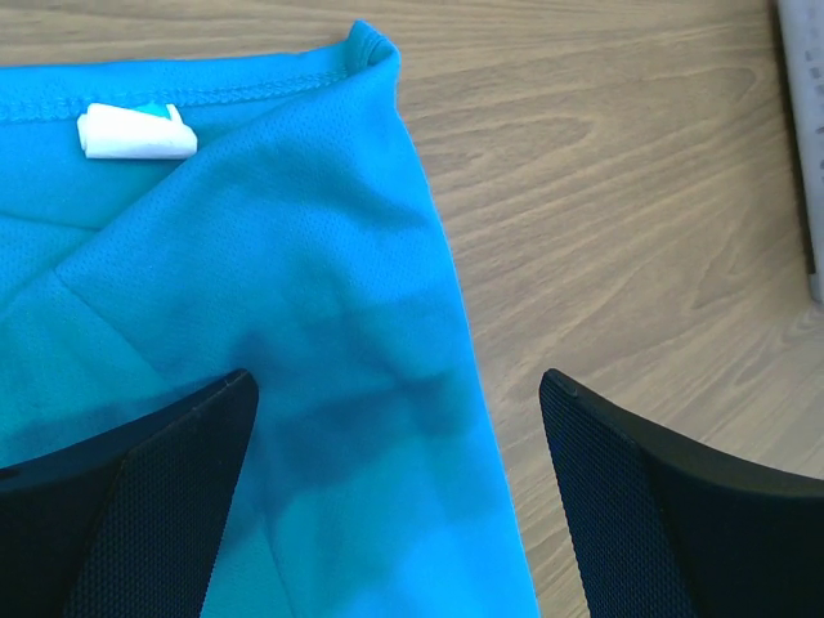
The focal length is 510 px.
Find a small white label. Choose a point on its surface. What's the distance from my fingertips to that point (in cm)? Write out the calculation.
Where the fingertips would meet: at (393, 378), depth ≈ 14.9 cm
Small white label: at (135, 133), depth ≈ 12.8 cm
Ahead = object depth − fingertip depth = 12.8 − 14.9 = -2.1 cm
Right of the fingertips ≈ -6.6 cm
Down from the fingertips ≈ -6.5 cm
Total distance = √(ahead² + right² + down²) = √((-2.1)² + (-6.6)² + (-6.5)²) = 9.5 cm
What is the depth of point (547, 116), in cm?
21.1
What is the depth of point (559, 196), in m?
0.217
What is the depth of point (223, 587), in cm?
15.0
